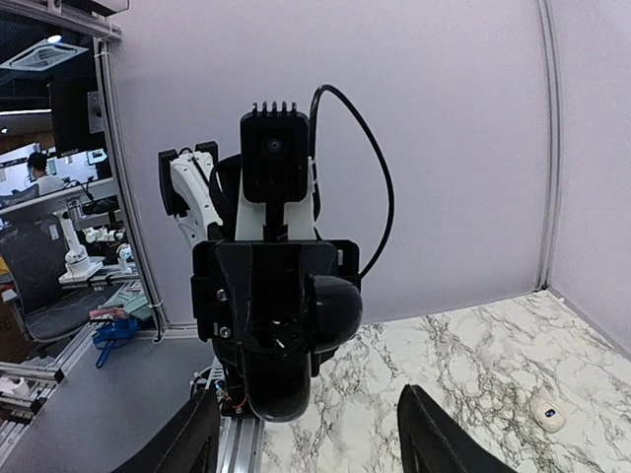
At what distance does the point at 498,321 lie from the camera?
2.151ft

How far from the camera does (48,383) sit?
0.579 m

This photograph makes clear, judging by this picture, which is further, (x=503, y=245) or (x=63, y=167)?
(x=63, y=167)

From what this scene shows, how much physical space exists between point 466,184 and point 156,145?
698 millimetres

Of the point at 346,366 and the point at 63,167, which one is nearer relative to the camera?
the point at 346,366

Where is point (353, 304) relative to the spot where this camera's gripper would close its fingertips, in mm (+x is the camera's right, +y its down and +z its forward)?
(13, -30, 9)

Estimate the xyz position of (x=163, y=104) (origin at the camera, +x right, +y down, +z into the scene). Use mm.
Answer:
(-303, -273, 638)

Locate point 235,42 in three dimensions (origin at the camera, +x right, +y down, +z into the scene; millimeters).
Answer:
(-146, -390, 607)

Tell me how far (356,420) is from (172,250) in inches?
21.14

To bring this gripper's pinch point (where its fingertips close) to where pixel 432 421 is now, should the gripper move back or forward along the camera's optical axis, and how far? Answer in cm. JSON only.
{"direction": "back", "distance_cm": 2.3}

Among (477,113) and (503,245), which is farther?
(503,245)

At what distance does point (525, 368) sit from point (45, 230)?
2.413 metres

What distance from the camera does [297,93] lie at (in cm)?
64.6

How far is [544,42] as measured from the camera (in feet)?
2.013

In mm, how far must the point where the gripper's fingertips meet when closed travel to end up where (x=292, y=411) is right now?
8

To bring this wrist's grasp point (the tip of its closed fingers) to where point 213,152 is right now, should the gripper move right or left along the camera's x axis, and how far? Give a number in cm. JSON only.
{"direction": "left", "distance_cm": 13.9}

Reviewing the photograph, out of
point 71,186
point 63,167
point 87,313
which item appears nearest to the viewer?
point 71,186

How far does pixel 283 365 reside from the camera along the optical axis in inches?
3.75

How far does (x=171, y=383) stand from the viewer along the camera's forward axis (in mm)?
600

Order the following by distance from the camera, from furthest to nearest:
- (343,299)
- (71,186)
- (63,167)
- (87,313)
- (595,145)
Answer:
(63,167), (87,313), (71,186), (595,145), (343,299)

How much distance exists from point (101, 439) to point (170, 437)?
1.956 feet

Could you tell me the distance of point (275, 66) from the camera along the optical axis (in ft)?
2.058

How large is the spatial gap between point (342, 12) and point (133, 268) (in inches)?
43.52

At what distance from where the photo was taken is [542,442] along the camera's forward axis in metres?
0.348

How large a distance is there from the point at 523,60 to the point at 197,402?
0.910m

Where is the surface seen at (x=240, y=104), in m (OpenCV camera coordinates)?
(-0.136, -0.263, 0.649)

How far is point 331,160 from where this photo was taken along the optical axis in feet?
2.257
